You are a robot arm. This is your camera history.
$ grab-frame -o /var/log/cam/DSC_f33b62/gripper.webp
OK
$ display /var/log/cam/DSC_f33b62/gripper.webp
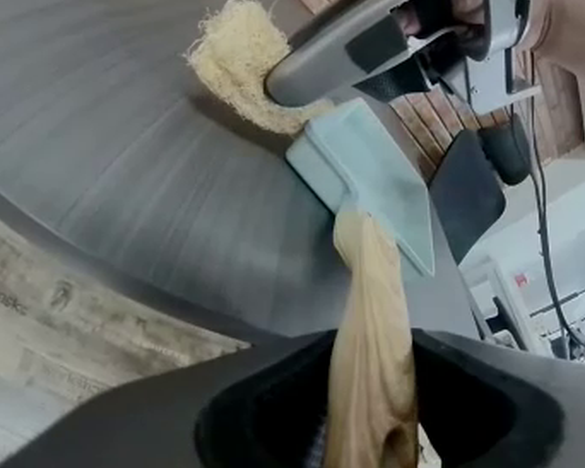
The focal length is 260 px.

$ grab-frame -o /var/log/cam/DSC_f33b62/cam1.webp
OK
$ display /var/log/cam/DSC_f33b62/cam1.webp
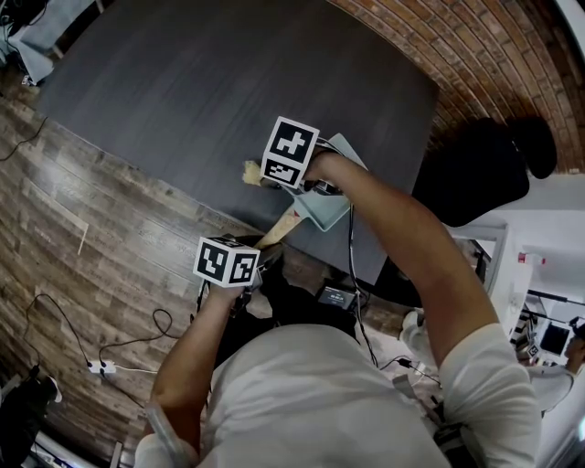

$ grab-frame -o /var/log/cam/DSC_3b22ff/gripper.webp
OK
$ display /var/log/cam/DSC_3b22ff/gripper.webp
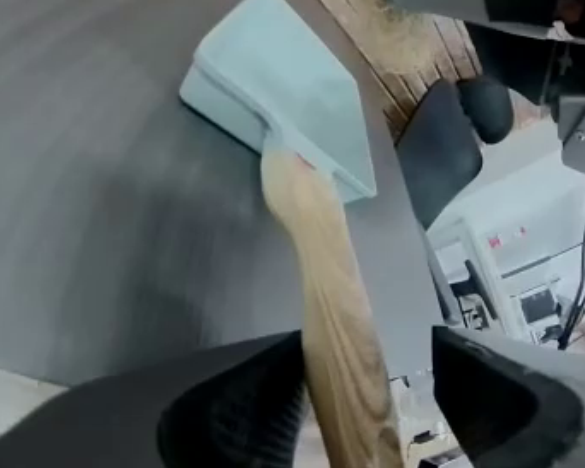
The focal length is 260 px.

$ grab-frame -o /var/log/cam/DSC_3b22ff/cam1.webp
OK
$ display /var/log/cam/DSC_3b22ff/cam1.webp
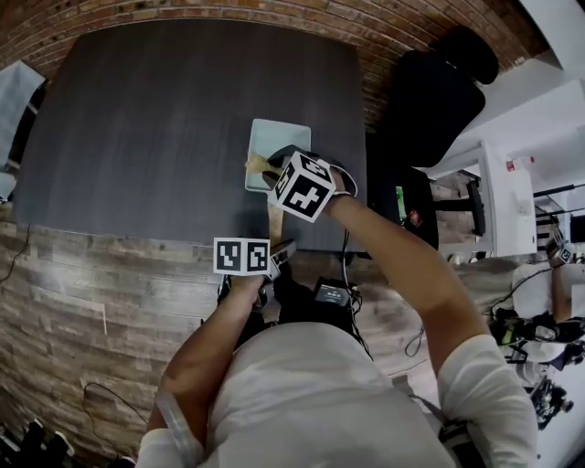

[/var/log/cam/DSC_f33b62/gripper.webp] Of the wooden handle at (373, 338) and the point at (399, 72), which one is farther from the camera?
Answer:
The point at (399, 72).
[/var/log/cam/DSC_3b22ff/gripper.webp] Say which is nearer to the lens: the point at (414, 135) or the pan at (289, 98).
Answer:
The pan at (289, 98).
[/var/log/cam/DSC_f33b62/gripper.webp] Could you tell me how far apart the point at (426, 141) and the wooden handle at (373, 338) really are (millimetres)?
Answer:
Approx. 962 mm.
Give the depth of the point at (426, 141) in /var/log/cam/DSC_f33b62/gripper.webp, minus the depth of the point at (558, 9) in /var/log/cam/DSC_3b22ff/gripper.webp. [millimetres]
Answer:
791 mm.
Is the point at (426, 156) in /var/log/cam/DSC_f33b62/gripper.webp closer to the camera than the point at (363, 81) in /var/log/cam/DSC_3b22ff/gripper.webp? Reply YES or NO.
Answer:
NO.
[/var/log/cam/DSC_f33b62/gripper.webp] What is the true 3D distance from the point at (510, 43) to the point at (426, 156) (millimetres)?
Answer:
Approx. 919 mm.
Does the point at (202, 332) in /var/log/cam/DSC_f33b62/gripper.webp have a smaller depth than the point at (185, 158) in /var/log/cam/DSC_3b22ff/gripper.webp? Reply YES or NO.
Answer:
YES.
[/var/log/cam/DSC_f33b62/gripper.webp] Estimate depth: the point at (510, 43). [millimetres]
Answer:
Approx. 81 mm.
